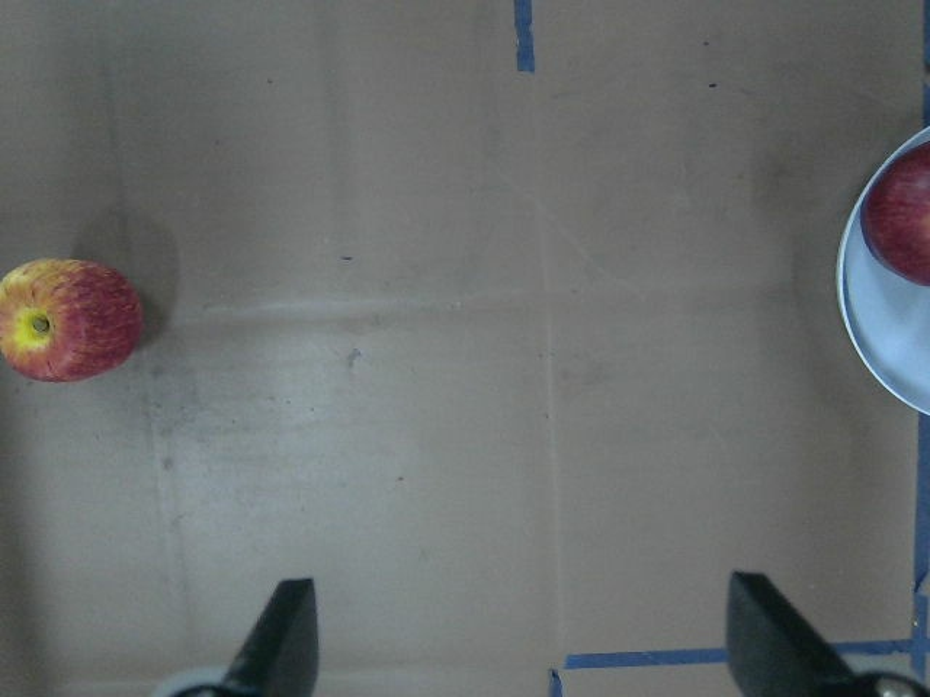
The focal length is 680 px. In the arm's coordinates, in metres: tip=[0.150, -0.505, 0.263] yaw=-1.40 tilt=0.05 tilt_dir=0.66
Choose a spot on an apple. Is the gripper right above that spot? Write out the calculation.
Apple: at (69, 311)
Going straight down, the gripper lands at: (499, 414)
Offset right in the image ≈ -0.227 m
Offset up in the image ≈ 0.071 m
Image right, in the arm's axes = (cos(yaw), sin(yaw)) = (cos(-1.40), sin(-1.40)) = (0.170, -0.985)
Image up, in the arm's axes = (-sin(yaw), cos(yaw)) = (0.985, 0.170)
Move = offset right × image right + offset up × image up = -0.227 × (0.170, -0.985) + 0.071 × (0.985, 0.170) = (0.031, 0.236) m
Goal = tip + move = (0.150, -0.505) + (0.031, 0.236) = (0.181, -0.269) m
Distance to move = √(0.031² + 0.236²) = 0.238 m
Lined up (within 0.02 m)? 0.238 ≥ 0.02, so no
